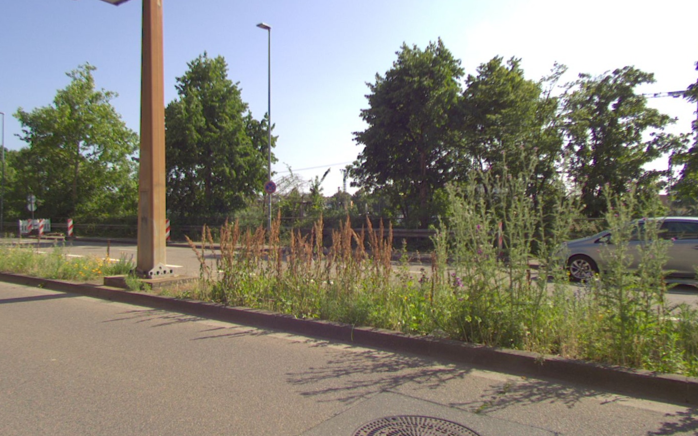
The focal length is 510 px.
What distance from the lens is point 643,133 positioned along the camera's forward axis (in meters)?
20.6

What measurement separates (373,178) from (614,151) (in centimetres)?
985

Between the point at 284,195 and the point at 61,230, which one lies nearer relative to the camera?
the point at 284,195

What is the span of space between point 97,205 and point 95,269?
30.8m

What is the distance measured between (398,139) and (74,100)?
2827cm

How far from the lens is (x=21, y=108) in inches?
1404

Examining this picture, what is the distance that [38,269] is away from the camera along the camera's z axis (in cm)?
1063

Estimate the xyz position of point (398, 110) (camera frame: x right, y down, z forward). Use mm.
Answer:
(2205, -4669, 22732)

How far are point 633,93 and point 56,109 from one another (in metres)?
35.7

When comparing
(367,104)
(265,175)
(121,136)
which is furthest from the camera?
(121,136)

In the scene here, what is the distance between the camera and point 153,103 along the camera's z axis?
8.96 m

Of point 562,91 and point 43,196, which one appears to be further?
point 43,196

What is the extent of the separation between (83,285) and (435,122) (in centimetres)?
1482

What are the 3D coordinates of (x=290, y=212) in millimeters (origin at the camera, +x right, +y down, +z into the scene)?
(-3021, -302, 25783)

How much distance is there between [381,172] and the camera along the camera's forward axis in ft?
77.9

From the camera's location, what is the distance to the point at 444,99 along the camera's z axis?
19.5 meters

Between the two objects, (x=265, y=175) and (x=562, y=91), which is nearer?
(x=562, y=91)

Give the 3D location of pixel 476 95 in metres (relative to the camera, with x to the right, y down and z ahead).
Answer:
(6.14, -5.79, 24.82)

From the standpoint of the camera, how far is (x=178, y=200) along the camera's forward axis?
32784 millimetres

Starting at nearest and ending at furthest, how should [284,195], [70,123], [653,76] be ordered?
[653,76] → [284,195] → [70,123]

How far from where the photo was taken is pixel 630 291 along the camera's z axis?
547 centimetres

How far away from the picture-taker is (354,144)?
22.0 m

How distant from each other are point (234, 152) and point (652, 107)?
19868 millimetres
